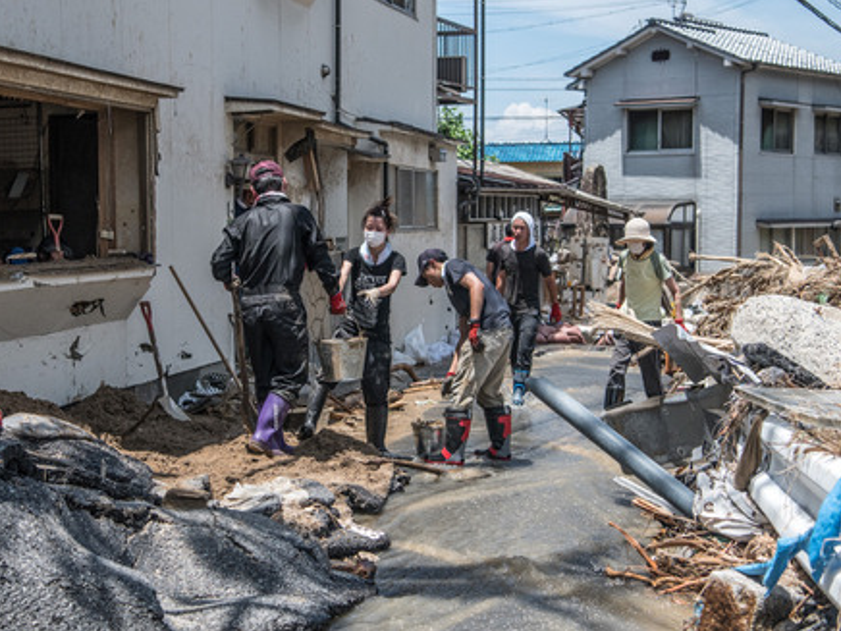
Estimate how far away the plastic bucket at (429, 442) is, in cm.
794.5
